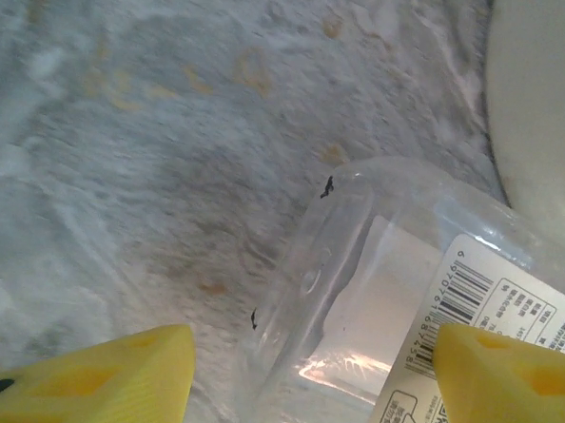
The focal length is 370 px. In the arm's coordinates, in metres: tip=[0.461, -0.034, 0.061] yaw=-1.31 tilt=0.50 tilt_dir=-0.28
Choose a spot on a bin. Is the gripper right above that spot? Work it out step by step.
Bin: at (561, 101)
Going straight down, the gripper lands at: (314, 346)
Offset right in the picture ≈ 0.082 m
Offset up in the picture ≈ 0.068 m
Picture right, in the arm's axes = (cos(yaw), sin(yaw)) = (cos(-1.31), sin(-1.31)) = (0.258, -0.966)
Picture up, in the arm's axes = (-sin(yaw), cos(yaw)) = (0.966, 0.258)
Move = offset right · picture right + offset up · picture up = 0.082 · (0.258, -0.966) + 0.068 · (0.966, 0.258) = (0.087, -0.062) m
New position = tip + move = (0.461, -0.034) + (0.087, -0.062) = (0.548, -0.096) m
Length of the move = √(0.087² + (-0.062)²) = 0.107 m
Lined up (within 0.02 m)? 0.107 ≥ 0.02, so no
